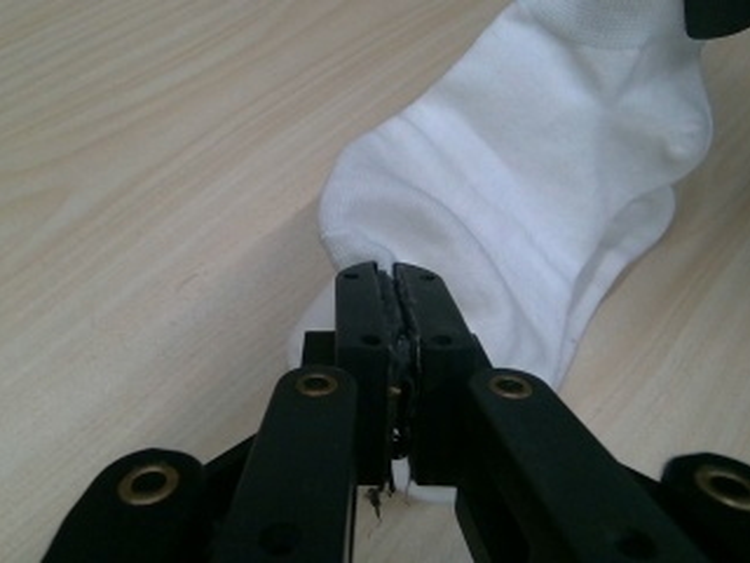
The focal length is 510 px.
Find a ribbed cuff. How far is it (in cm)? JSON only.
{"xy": [612, 24], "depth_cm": 15.6}
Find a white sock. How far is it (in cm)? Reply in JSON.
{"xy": [502, 191], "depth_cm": 16.6}
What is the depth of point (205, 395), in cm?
15.7
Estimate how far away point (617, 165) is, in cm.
17.1
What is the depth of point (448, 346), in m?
0.080
